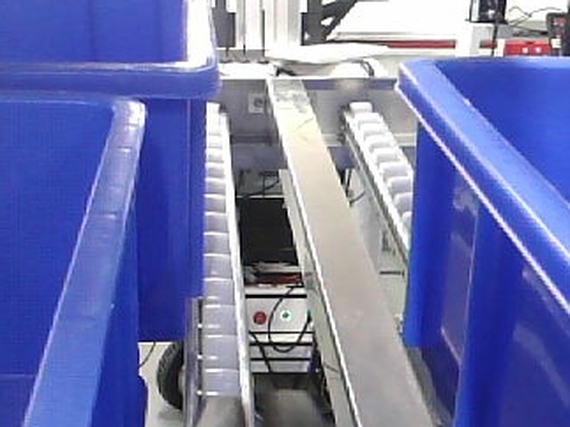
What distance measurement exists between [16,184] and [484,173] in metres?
0.234

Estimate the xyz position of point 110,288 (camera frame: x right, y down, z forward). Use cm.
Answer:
(-4.9, 2.1, 24.0)

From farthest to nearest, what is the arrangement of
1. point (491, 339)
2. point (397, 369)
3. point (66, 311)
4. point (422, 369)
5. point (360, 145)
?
point (360, 145) > point (422, 369) > point (397, 369) > point (491, 339) > point (66, 311)

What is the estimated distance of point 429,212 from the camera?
17.92 inches

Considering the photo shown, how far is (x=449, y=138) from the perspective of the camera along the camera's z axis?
0.367 meters

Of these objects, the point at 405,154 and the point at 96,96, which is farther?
the point at 405,154

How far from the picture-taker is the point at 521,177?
0.311m

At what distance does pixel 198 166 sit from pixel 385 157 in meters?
0.394

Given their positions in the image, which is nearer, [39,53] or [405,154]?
[39,53]

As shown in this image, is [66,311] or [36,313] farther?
[36,313]

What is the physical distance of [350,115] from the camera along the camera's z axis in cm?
98.7

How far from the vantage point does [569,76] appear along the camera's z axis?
18.66 inches

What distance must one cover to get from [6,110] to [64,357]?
0.242 metres

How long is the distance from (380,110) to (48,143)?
65.1cm

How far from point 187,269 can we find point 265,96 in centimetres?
55.2

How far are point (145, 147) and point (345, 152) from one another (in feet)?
1.691

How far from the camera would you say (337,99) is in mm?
1019

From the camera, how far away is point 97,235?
270 mm

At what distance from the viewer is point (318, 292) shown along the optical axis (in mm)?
542

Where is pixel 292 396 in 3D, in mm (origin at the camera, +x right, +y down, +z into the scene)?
(1, 24, 112)

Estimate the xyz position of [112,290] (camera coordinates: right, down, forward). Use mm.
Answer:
(-48, 21, 240)

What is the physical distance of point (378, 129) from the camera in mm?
931

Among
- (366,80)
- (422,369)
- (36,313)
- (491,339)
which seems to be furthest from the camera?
(366,80)
